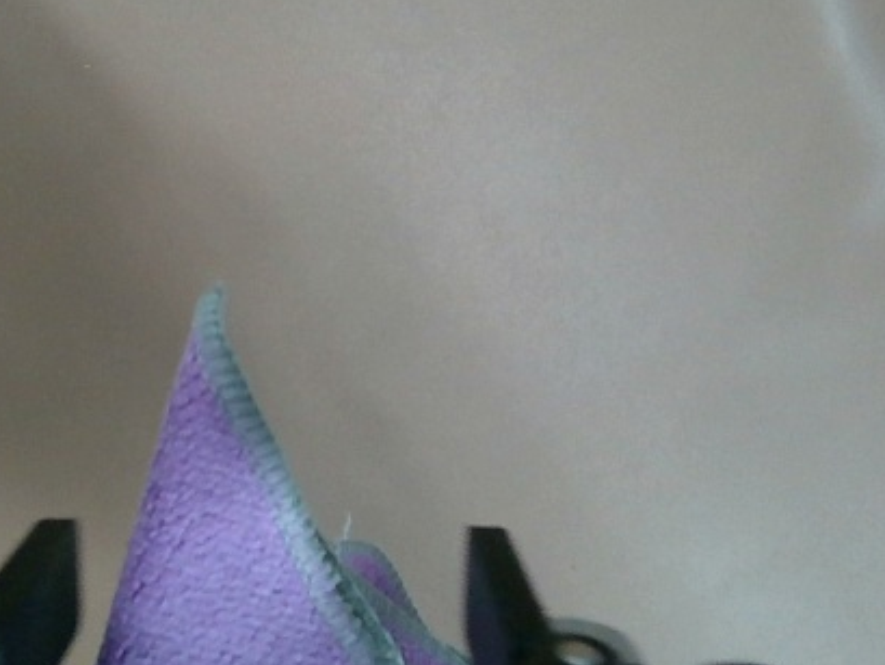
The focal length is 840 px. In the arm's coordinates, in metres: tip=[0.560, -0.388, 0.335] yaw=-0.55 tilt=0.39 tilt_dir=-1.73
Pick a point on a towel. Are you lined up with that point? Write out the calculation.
Towel: at (267, 650)
Where the gripper would land: (272, 586)
Gap right in the picture ≈ -0.003 m
Gap up in the picture ≈ 0.014 m, after correcting for the viewing angle (in raw pixels, the point is below the landing spot)
Picture right, in the arm's axes = (cos(yaw), sin(yaw)) = (cos(-0.55), sin(-0.55)) = (0.853, -0.523)
Picture up, in the arm's axes = (-sin(yaw), cos(yaw)) = (0.523, 0.853)
Move = gap right · picture right + gap up · picture up = -0.003 · (0.853, -0.523) + 0.014 · (0.523, 0.853) = (0.005, 0.014) m
New position = tip + move = (0.560, -0.388) + (0.005, 0.014) = (0.565, -0.374) m
Length of the move = √(0.005² + 0.014²) = 0.015 m
Lined up (within 0.02 m)? 0.015 < 0.02, so yes
